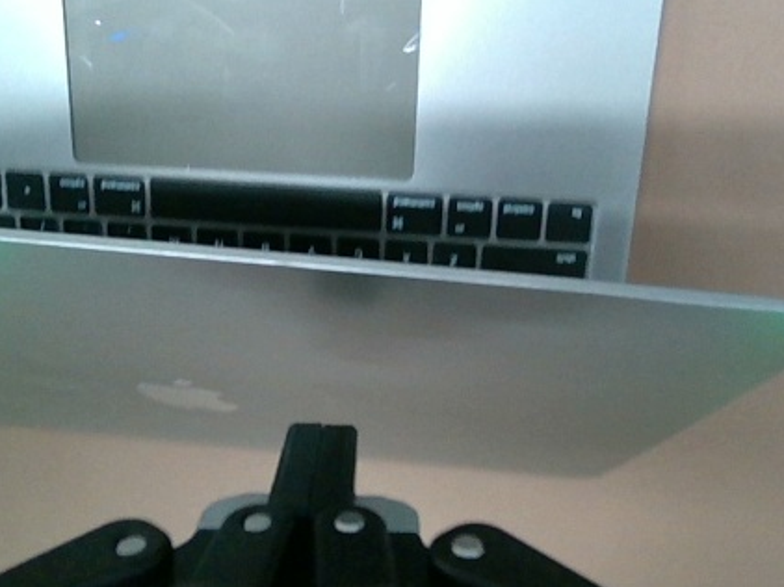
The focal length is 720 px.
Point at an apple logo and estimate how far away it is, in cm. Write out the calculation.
Position in the image: (179, 394)
Endpoints: (137, 391), (219, 397)
Apparent span = sqrt((219 - 137)**2 + (397 - 391)**2) = 82 px
Actual span ~ 3.0 cm
Depth = focal length * actual span / apparent span = 720 * 3.0 / 82 = 26.3 cm
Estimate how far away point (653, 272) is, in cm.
28.4
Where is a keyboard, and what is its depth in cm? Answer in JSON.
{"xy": [519, 233], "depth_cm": 27.7}
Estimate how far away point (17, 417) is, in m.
0.323
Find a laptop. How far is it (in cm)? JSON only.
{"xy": [365, 97], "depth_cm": 26.8}
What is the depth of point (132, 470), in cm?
32.9
